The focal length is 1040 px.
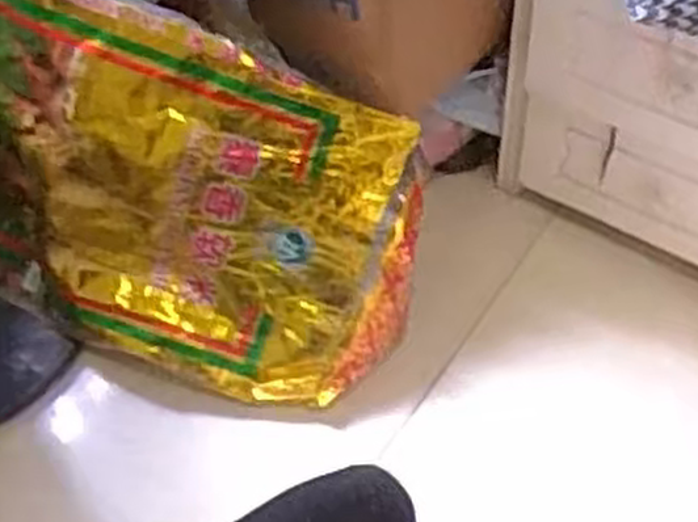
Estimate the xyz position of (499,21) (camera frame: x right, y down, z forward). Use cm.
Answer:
(17.9, -28.5, 122.1)

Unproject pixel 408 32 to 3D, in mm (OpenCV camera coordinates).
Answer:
(73, -280, 1261)

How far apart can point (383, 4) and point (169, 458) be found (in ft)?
2.065

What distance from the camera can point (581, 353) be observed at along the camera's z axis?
1286 mm

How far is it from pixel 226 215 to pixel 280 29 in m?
0.337

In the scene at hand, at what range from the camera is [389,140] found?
3.902ft

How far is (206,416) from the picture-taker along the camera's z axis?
1321mm

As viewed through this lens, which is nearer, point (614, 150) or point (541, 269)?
point (614, 150)

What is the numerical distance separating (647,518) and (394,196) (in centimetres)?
46.8

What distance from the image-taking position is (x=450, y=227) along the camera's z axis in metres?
1.408

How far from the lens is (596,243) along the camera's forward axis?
1.365 metres

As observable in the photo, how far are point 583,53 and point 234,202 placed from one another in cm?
43.5

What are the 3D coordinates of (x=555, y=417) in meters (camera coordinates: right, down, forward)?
(0.249, 0.189, 1.261)

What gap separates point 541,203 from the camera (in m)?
1.387

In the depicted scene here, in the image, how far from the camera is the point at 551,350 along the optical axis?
1300 millimetres

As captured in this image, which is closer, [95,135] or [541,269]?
[95,135]

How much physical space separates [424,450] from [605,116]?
1.491 ft

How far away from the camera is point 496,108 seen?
1.299 meters

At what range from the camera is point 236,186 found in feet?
3.993

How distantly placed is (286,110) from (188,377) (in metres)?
0.358
